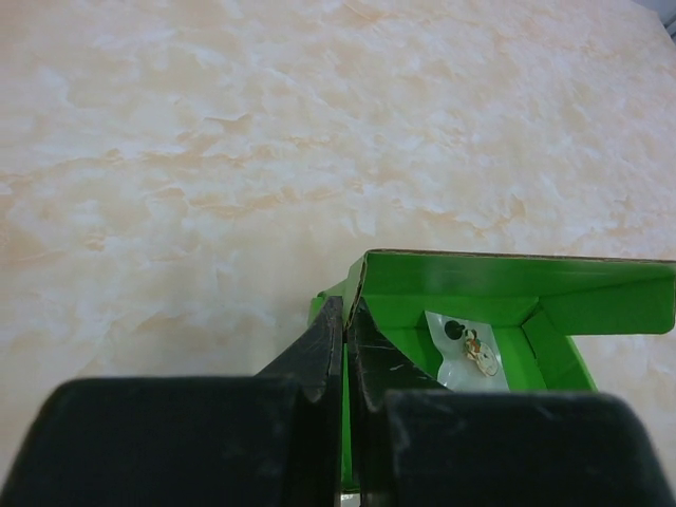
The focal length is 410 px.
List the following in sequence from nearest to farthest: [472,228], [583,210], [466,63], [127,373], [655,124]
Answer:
[127,373]
[472,228]
[583,210]
[466,63]
[655,124]

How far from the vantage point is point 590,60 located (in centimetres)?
47.9

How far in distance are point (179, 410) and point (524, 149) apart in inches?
14.69

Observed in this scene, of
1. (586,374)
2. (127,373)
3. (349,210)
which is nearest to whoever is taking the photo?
(127,373)

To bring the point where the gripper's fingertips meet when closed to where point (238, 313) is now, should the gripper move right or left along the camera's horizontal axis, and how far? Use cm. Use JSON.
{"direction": "left", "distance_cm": 5.2}

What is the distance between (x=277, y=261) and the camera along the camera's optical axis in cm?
22.1

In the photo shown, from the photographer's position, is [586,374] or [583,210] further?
[583,210]

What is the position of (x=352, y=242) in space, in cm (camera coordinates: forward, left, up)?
(24.4, -0.5, 0.7)

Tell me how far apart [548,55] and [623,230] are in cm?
21.7

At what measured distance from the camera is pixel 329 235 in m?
0.24

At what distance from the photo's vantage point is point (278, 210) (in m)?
0.23

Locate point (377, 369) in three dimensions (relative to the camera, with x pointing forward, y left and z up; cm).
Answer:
(8.3, -0.7, -2.3)

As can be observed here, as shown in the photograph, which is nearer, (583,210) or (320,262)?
(320,262)

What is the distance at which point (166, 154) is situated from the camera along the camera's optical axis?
223mm

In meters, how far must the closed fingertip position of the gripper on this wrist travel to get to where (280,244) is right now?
0.09

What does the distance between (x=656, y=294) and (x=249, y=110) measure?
0.757 feet

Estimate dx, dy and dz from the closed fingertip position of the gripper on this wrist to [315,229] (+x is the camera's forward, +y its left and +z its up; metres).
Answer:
(0.089, 0.017, 0.033)

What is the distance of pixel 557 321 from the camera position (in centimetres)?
20.7

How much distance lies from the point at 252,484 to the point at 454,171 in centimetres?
29.9

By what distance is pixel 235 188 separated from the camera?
0.23 m

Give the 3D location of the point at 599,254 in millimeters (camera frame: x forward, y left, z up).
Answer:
(327, -205, 0)

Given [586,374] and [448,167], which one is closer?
[586,374]

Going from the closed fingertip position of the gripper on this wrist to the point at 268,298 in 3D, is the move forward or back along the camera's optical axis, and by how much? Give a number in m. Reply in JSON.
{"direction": "forward", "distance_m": 0.061}

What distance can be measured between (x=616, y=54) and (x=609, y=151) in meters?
0.20

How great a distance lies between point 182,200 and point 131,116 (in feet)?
0.19

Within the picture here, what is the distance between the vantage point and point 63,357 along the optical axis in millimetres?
167

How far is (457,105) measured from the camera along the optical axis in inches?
13.44
